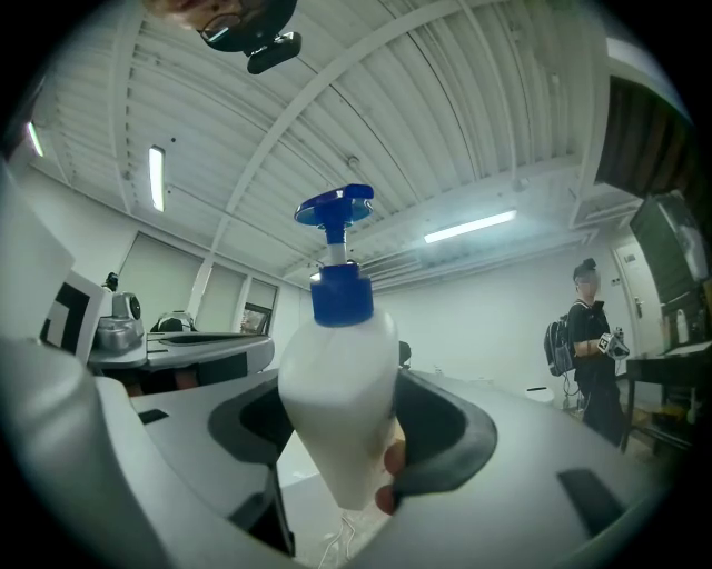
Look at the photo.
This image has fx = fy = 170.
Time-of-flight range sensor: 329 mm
<question>Checking: how far is pixel column 228, row 250 from my camera right now? Use m.</question>
<answer>2.94 m.</answer>
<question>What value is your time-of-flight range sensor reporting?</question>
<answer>329 mm</answer>
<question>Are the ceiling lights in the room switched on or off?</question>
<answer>The ceiling lights are switched on.</answer>
<question>I need to know: is the bottle @ column 337, row 399 nearer the camera than pixel column 383, row 227 is? (yes/no)</question>
<answer>Yes.</answer>
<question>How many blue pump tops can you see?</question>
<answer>Just one</answer>
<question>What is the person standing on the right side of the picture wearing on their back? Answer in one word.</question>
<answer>Backpack</answer>
